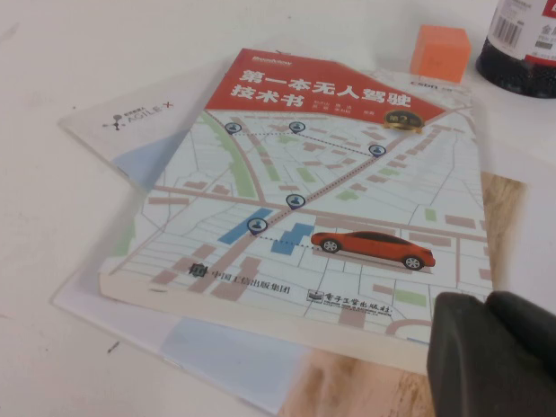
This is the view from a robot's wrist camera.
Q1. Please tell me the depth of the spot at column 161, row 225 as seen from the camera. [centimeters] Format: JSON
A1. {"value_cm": 29.2}

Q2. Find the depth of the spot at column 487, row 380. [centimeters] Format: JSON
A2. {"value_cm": 8.2}

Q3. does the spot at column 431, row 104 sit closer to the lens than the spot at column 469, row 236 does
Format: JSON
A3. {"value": false}

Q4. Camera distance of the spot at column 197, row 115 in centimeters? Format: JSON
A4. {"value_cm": 39.9}

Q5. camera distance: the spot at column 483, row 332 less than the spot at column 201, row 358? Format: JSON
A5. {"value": true}

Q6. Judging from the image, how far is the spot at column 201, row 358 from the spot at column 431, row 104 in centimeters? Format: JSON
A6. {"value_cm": 25.3}

